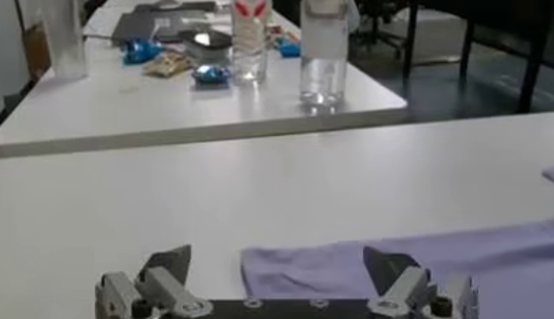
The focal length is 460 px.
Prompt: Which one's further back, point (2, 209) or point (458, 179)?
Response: Point (458, 179)

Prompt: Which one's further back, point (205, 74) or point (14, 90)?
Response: Point (14, 90)

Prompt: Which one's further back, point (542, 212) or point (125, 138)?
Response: Point (125, 138)

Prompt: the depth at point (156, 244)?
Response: Approx. 385 mm

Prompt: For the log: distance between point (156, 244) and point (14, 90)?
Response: Approx. 2507 mm

